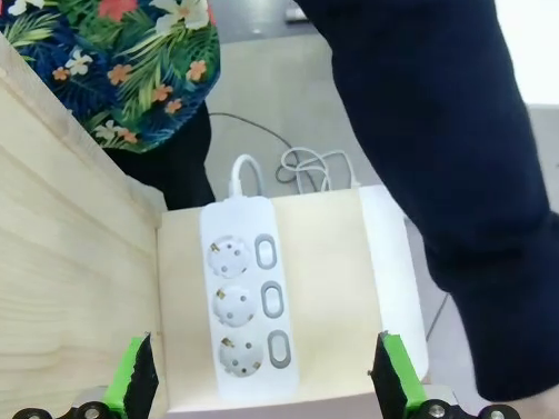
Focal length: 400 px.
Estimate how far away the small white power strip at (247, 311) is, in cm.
35.2
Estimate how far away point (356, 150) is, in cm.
147.4
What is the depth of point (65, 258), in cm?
20.8
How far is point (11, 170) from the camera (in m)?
0.162
